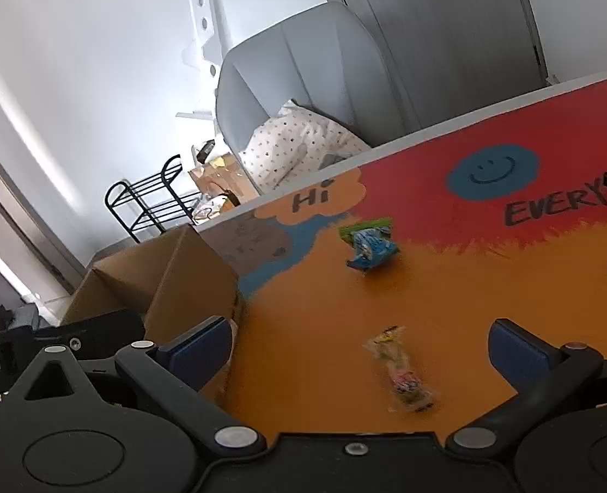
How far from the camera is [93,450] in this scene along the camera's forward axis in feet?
0.170

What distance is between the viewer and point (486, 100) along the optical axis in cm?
179.1

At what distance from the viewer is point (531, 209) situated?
0.986 ft

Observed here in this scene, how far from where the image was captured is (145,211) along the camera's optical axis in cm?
245.9

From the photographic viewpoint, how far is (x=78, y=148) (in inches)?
90.26

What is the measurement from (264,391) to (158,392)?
9.90 inches

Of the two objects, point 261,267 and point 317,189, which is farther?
point 317,189

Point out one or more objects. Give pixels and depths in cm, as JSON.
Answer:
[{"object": "small snack packet", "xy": [402, 376], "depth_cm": 23.7}]

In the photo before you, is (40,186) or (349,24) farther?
(40,186)

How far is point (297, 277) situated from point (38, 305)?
3.569m

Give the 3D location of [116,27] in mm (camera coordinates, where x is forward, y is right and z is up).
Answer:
(1752, -1026, 1117)

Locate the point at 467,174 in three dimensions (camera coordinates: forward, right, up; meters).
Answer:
(0.377, 0.162, 0.071)

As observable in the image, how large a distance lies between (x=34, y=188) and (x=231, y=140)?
2.286 m

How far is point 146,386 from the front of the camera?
74 millimetres

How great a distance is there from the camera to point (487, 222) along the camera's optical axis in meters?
0.318

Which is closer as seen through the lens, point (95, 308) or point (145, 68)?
point (95, 308)

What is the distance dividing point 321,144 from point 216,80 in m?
1.106

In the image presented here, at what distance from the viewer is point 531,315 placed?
0.775 feet
